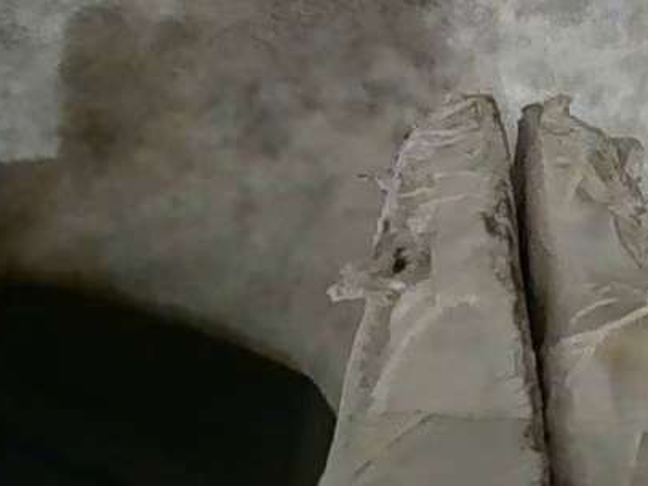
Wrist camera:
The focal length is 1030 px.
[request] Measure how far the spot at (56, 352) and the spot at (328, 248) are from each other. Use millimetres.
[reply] roughly 151 millimetres
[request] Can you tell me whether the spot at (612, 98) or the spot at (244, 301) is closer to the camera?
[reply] the spot at (612, 98)
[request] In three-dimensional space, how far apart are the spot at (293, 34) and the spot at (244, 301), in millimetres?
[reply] roughly 170 millimetres
